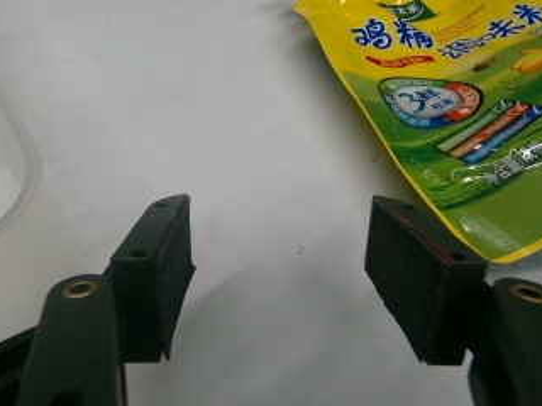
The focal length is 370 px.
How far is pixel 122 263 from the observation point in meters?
0.070

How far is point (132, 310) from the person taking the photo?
0.073 metres

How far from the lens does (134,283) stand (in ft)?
0.234

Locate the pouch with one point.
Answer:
[476, 109]

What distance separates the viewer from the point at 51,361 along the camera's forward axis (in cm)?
5.0

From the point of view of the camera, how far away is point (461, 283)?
75 mm

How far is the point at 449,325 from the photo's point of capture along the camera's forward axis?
0.254 ft

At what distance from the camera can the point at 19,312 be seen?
0.146m

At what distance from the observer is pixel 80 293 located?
0.065m
